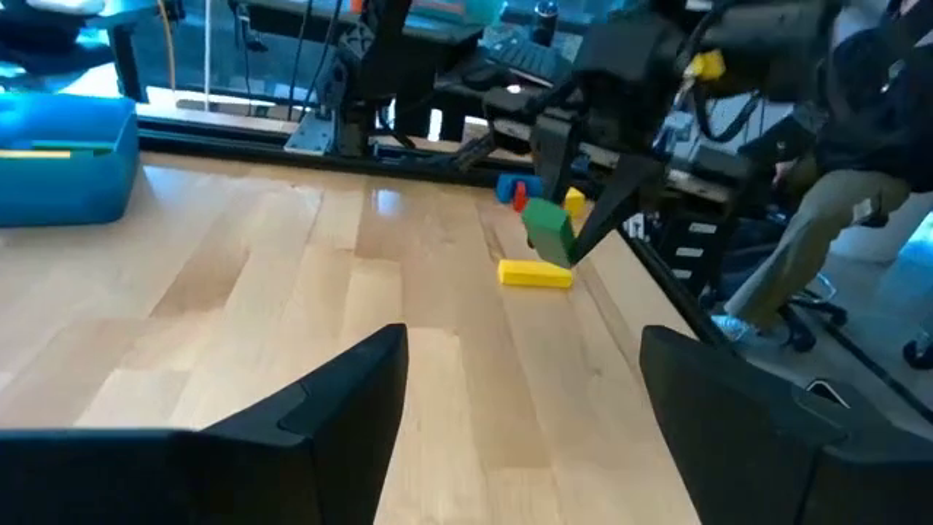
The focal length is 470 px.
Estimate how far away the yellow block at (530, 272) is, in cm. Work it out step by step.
Real size ≈ 7.6 cm
Edges: (498, 271), (571, 275)
Apparent size = √((571 - 498)² + (275 - 271)²) = 73 px
Depth = focal length · real size / apparent size = 470 · 7.6 / 73 = 48.9 cm
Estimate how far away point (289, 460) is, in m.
0.054
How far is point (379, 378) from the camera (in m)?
0.084
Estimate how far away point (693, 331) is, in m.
0.458
